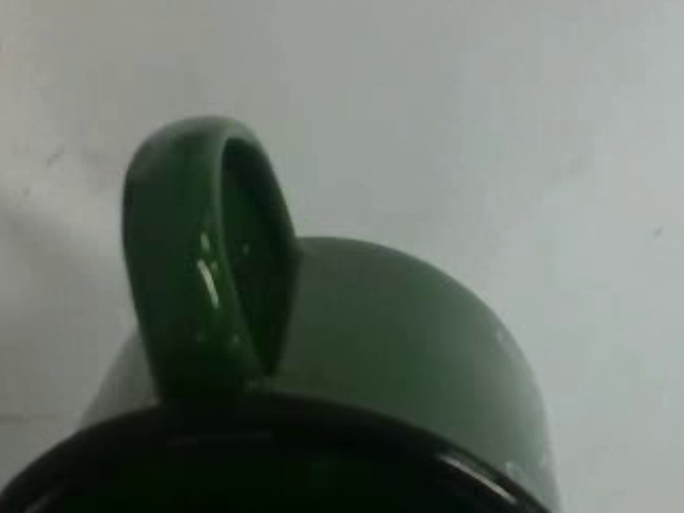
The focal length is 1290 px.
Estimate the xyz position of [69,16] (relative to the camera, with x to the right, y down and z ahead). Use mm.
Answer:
(-61, -54, 298)

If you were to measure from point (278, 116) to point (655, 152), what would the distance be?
0.087 m

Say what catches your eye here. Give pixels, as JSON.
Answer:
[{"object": "green mug", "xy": [381, 381]}]

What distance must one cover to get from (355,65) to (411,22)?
0.052 ft

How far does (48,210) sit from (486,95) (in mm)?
104

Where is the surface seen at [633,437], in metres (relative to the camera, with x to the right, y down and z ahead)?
(0.069, 0.043, 0.304)

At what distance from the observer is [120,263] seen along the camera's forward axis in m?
0.300

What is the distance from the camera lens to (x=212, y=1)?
0.297 meters

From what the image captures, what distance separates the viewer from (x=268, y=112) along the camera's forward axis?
0.298 metres

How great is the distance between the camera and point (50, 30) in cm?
29.8

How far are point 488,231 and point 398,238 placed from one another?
0.021 meters

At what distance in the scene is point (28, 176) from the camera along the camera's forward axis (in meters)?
0.299

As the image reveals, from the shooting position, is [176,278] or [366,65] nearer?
[176,278]

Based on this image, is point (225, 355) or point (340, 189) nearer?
point (225, 355)

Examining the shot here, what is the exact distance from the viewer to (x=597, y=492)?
30.5cm

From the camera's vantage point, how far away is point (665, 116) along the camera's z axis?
11.84 inches

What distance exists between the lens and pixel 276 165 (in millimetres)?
299

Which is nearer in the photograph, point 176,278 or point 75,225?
point 176,278
